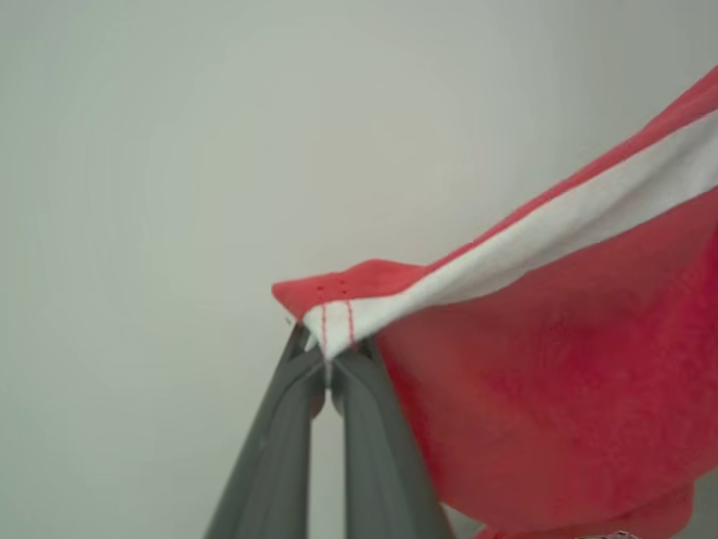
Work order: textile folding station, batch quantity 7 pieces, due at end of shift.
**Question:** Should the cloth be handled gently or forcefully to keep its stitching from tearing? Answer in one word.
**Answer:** Gently

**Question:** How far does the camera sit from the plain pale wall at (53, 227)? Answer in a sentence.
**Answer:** From the lens, the plain pale wall at (53, 227) is about 232 millimetres away.

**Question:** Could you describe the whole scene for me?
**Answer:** A gripper with dark grey fingers is holding the corner of a red piece of fabric with a white stripe. The cloth stretches away to the right and hangs down, against a plain, pale background.

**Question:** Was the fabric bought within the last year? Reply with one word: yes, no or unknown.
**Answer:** Unknown

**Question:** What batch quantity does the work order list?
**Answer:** 7 pieces

